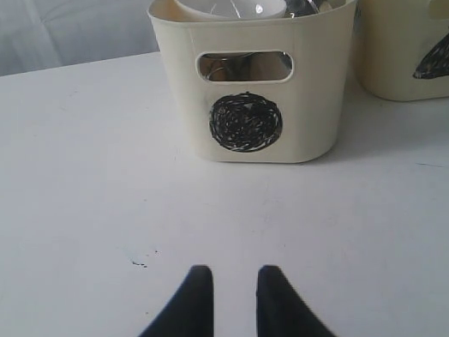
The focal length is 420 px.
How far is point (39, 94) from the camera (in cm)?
62.0
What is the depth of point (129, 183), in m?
0.426
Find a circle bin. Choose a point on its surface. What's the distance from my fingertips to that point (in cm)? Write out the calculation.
Where the fingertips would meet: pixel (235, 295), depth ≈ 12.0 cm
Circle bin: pixel (277, 114), depth ≈ 37.7 cm
Forward = object depth - fingertip depth = 37.7 - 12.0 = 25.7 cm
Right of the fingertips ≈ 4.1 cm
Down from the fingertips ≈ -9.3 cm
Straight-line distance = √(forward² + right² + down²) = √(25.7² + 4.1² + (-9.3)²) = 27.6 cm
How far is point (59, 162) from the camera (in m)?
0.469
